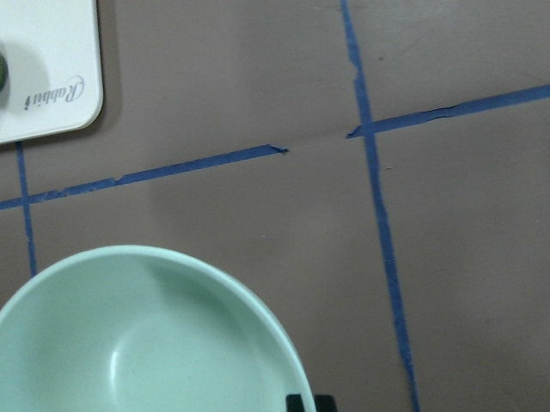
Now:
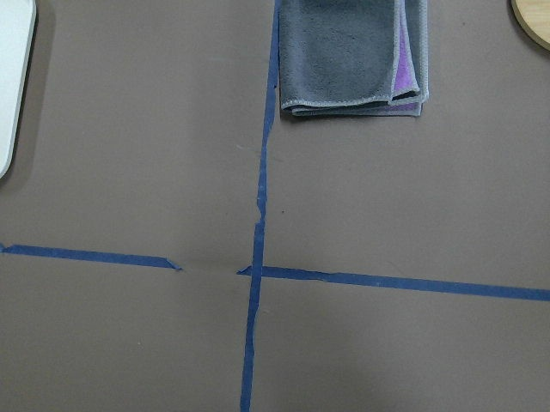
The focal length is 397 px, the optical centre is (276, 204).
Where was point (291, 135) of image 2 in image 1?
out of view
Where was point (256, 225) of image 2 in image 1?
[354, 81]
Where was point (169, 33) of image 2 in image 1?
out of view
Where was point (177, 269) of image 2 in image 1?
[283, 151]
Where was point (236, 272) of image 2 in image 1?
[346, 136]
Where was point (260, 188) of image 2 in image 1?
[349, 42]
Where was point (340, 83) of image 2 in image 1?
out of view
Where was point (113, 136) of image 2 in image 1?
[189, 43]
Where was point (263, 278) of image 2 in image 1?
[377, 134]
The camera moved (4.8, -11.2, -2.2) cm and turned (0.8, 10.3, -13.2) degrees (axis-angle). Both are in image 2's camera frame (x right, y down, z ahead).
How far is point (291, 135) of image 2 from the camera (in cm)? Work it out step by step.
In image 1: out of view, so can't triangulate
Depth by eye ≈ 38.3 cm
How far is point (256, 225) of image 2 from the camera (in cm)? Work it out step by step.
In image 1: (354, 81)
Lens distortion: small
Corrected for the turn = (354, 81) rotated by (-0.8, -10.3, 13.2) degrees = (307, 102)
Parallax in y = 102 - 225 = -123 px
Pixels from centre = 102 - 204 = -102 px
Depth = (focal length · move down - pixels from centre · move ahead) / parallax = (397 · (-11.2) - (-102) · (-2.2)) / (-123) = (-4446.4 - 224.4) / (-123) = -4670.8 / (-123) = 38.0 cm
